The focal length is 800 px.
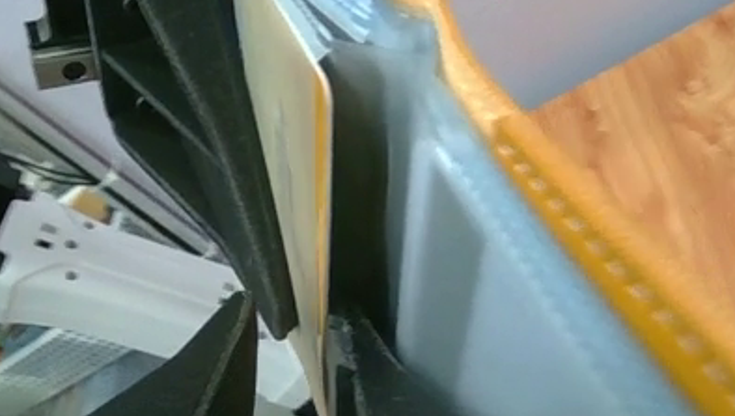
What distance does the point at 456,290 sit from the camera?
0.364 feet

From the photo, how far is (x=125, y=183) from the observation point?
2.537 feet

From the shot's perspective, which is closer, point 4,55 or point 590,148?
point 590,148

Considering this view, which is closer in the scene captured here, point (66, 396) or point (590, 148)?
point (590, 148)

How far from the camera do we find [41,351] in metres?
0.86

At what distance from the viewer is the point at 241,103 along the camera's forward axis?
0.15m

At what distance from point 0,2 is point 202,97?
0.59 meters

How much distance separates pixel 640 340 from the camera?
0.08 m

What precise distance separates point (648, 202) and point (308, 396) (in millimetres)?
283

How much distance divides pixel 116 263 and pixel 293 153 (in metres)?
0.32

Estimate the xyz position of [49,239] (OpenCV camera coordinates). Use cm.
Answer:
(-17.0, 1.7, 42.0)

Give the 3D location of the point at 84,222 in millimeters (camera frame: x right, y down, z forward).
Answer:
(-157, 8, 437)

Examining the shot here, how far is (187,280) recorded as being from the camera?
1.472 feet

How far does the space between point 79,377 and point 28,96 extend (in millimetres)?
363

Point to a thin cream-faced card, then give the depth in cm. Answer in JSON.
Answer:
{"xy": [282, 120], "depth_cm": 14.1}

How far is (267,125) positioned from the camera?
14.9cm

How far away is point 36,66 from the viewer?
19.5 cm

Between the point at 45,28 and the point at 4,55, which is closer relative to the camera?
the point at 45,28
